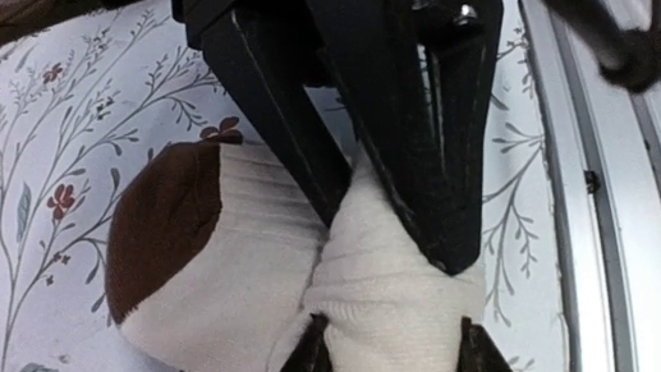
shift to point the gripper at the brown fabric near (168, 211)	Left 7.2 cm, then up 1.0 cm.
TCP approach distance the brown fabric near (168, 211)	3.6 cm.
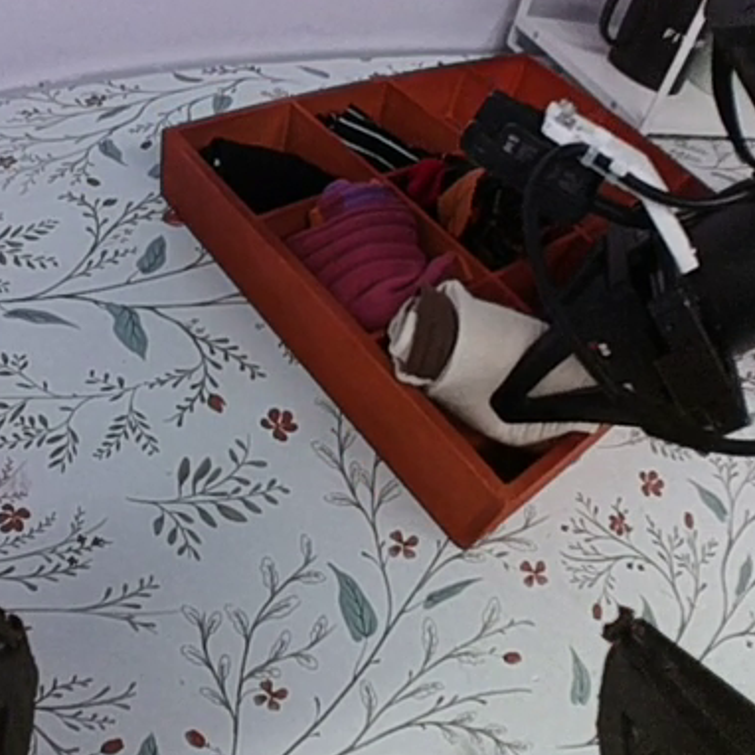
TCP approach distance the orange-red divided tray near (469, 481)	14.9 cm.
